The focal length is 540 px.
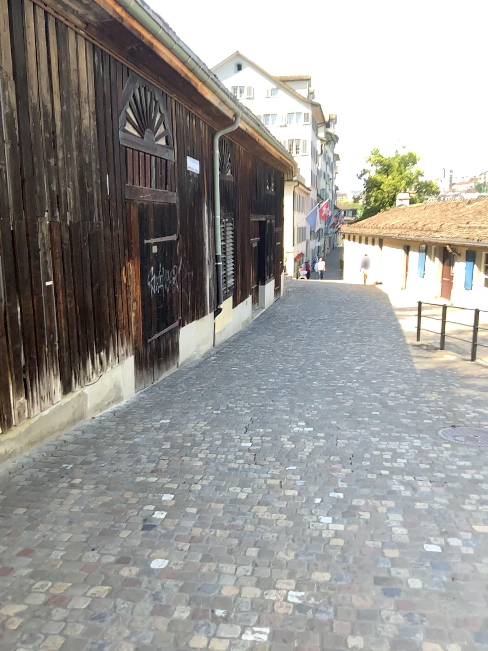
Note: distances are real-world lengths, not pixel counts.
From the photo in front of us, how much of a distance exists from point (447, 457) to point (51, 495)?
326 centimetres

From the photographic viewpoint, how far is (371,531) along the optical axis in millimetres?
3314

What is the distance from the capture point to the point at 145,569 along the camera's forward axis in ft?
9.43

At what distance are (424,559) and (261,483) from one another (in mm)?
1447

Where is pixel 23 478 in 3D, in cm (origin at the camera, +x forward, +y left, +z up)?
(419, 172, -120)

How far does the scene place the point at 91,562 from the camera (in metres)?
2.94

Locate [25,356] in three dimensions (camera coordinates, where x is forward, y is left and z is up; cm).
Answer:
(470, 191, -28)

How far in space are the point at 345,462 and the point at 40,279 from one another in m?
3.13

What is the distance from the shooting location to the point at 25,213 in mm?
4641

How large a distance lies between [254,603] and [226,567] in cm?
36

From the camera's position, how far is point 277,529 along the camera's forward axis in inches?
133

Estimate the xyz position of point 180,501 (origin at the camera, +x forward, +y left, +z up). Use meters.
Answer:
(3.80, 0.45, -1.24)

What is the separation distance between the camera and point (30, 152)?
185 inches

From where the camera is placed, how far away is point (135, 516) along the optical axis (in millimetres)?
3533

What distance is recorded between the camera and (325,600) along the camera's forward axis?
259 cm

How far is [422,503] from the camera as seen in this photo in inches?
147

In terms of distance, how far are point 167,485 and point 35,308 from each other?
2014 millimetres
